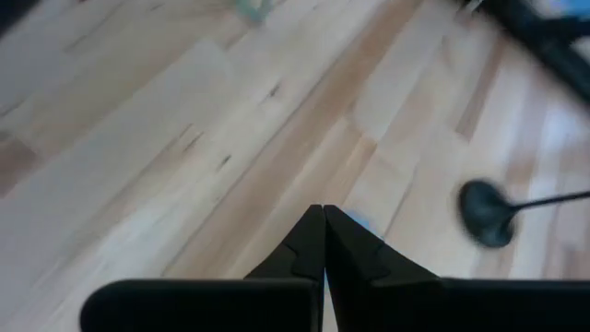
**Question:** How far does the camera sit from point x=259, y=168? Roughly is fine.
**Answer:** ~23 cm

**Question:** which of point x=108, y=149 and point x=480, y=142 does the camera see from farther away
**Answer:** point x=480, y=142

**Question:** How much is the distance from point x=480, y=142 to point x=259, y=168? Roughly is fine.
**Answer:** ~25 cm

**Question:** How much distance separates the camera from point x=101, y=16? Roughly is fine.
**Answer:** ~22 cm

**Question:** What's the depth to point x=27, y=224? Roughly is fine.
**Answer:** ~17 cm

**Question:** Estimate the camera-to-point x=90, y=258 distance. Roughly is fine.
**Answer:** ~17 cm

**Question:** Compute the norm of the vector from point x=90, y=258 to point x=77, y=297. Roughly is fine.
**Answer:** ~2 cm

